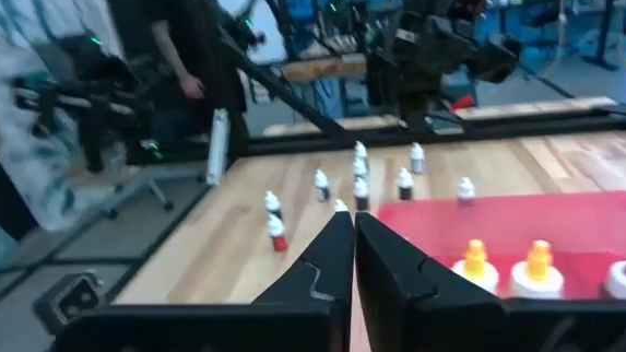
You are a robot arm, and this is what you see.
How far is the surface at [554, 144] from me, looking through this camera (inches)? It's roughly 22.3 in from the lens.
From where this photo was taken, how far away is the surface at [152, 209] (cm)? That's 247.0 cm.
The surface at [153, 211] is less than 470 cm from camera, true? yes
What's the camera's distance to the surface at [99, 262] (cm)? Approximately 200.1 cm.
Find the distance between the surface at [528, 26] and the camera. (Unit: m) 3.455 m or so.
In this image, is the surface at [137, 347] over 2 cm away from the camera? yes
